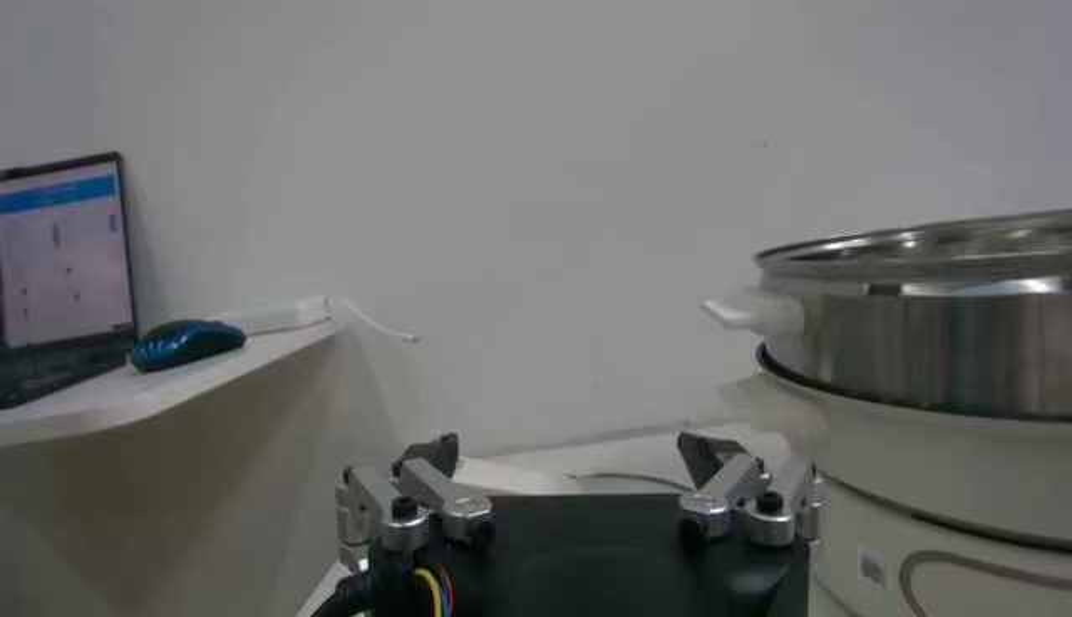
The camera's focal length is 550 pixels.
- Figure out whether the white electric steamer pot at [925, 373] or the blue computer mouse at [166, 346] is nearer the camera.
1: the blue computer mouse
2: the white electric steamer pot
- 2
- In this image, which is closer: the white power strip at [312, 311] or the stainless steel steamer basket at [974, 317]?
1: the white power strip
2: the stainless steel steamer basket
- 2
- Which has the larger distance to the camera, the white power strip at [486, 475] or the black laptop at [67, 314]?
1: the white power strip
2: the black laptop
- 2
